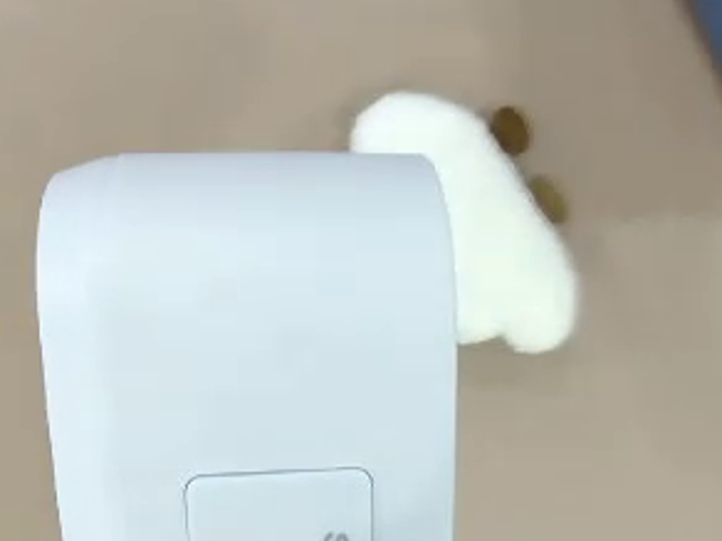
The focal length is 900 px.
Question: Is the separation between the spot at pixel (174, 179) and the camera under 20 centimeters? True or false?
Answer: True.

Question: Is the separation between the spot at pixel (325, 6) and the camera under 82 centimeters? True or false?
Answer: True.

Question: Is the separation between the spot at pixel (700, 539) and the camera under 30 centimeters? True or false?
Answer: False.

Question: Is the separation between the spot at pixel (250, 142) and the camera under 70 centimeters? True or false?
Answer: True.

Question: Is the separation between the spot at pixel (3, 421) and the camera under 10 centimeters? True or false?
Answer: False.

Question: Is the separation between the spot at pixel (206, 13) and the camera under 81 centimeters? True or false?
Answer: True.

